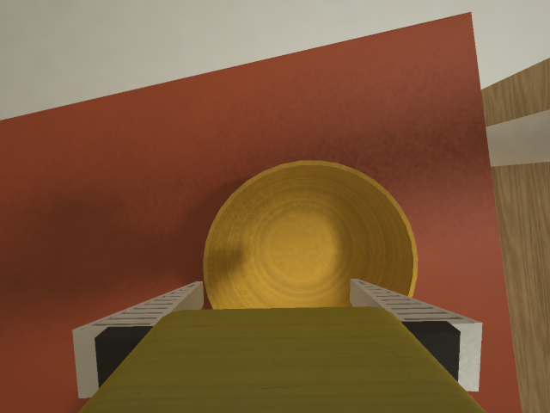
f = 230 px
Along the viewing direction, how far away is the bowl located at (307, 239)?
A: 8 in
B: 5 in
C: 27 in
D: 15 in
A
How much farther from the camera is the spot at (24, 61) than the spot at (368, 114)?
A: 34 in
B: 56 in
A
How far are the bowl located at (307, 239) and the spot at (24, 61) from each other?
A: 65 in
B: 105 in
A
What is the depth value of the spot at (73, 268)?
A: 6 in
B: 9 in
B
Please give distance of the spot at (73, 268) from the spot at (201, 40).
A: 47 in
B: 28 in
A
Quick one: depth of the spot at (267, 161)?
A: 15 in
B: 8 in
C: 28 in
B
